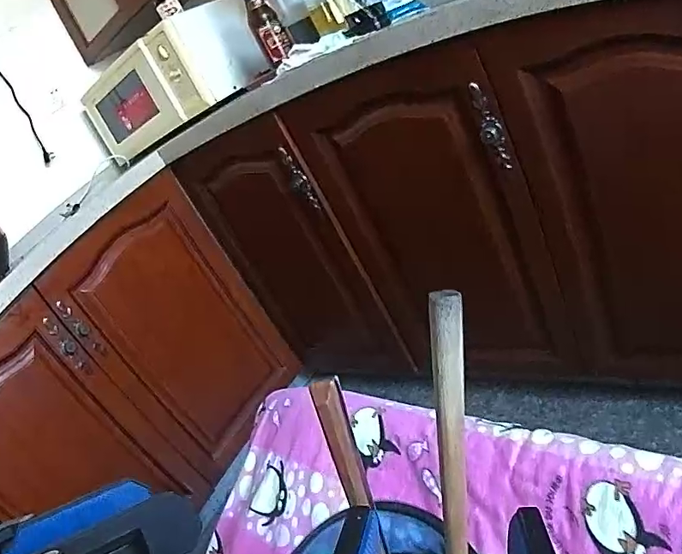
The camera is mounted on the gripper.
Q: how much deeper in the frame is the point at (124,387) than the point at (523,526)
A: Close to 0.990 m.
Q: How far does the camera sit from the point at (215,181)?
A: 1.160 m or so.
Q: Need the farther of the point at (225,221) and the point at (330,80) from the camera.
A: The point at (225,221) sits farther back.
Q: What is the direct line distance between the point at (63,211) and the point at (215,181)?
A: approx 0.510 m
